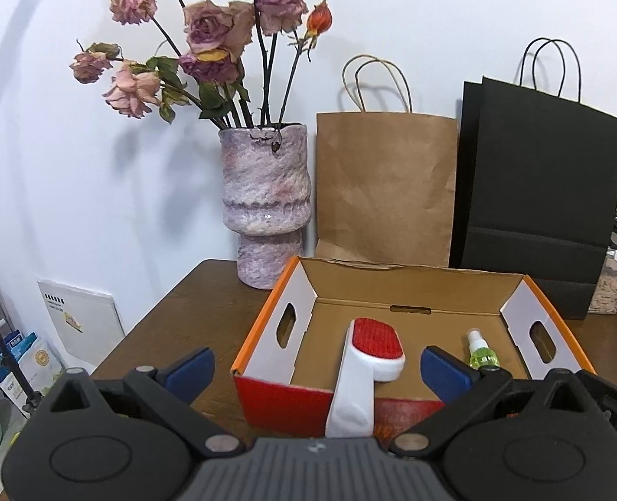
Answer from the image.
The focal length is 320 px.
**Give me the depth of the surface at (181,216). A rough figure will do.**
approx. 60 cm

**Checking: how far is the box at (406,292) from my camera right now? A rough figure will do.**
approx. 42 cm

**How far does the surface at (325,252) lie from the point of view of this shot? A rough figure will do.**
approx. 50 cm

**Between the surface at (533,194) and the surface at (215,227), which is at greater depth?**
the surface at (215,227)

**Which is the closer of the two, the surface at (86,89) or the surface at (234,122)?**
the surface at (234,122)

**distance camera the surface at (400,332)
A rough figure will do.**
approx. 39 cm

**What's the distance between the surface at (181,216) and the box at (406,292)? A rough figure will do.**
approx. 44 cm

